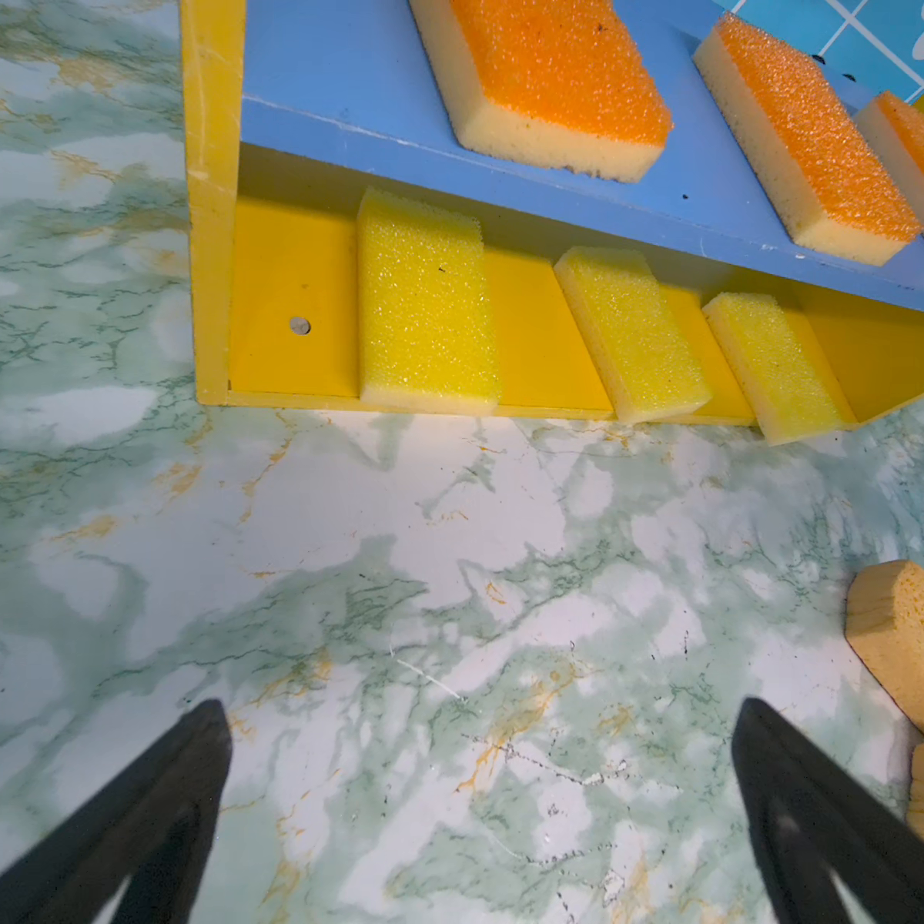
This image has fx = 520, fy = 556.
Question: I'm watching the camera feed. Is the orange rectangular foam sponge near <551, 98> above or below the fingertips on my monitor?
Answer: Above

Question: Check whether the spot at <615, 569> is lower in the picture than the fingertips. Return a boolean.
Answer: False

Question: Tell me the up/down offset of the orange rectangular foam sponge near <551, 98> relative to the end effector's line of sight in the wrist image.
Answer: 10.1 centimetres up

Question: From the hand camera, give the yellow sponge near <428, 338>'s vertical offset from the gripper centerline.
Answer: 1.1 centimetres up

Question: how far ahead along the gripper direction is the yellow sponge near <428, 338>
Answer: ~19.0 centimetres

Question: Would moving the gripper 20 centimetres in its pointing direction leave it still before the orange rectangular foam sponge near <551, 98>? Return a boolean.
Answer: False

